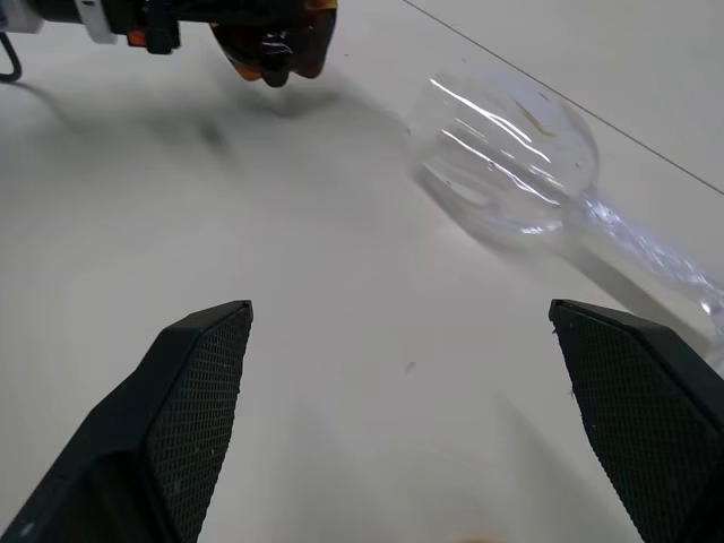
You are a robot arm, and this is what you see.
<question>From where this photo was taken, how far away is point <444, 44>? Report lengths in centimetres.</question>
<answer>I'd say 37 centimetres.</answer>
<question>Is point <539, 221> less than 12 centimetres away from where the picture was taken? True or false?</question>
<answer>false</answer>
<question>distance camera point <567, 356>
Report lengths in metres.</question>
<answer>The depth is 0.10 metres.</answer>
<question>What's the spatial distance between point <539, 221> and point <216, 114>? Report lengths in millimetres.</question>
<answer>228 millimetres or so.</answer>
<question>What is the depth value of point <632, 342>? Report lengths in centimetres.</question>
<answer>Estimated at 7 centimetres.</answer>
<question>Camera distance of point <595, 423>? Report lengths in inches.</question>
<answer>Roughly 3 inches.</answer>
